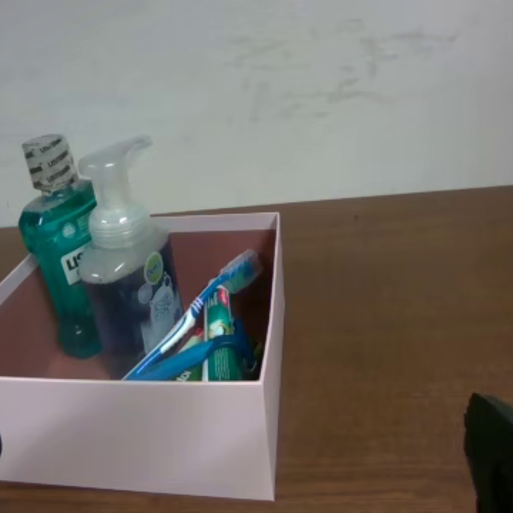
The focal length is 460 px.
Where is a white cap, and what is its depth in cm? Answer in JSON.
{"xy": [120, 220], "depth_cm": 31.6}
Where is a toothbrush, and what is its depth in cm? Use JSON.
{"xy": [241, 271], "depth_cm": 38.7}
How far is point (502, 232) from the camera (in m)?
0.492
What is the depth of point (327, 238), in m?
0.524
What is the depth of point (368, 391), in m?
0.324
